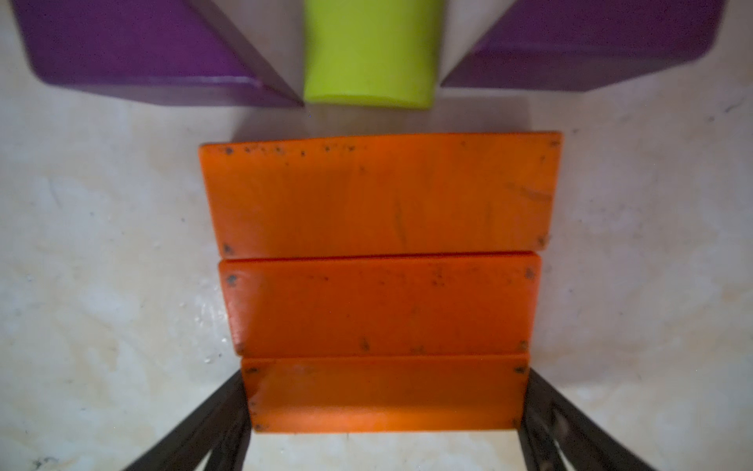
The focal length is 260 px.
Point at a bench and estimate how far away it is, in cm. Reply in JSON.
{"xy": [81, 244], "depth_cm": 8.7}
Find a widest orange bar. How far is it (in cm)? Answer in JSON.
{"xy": [379, 196], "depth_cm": 6.7}
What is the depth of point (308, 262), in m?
0.07
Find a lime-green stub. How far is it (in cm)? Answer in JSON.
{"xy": [368, 53], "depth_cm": 5.9}
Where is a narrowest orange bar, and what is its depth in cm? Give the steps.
Position in the image: (382, 393)
Edges: (247, 395), (524, 392)
Size in pixels = sqrt((524 - 247)^2 + (395 - 392)^2) = 277 px
Real size: about 8.8 cm
Distance from the camera = focal length * real size / size in pixels = 260 * 8.8 / 277 = 8.3 cm
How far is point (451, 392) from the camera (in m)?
0.08
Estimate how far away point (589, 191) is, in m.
0.08
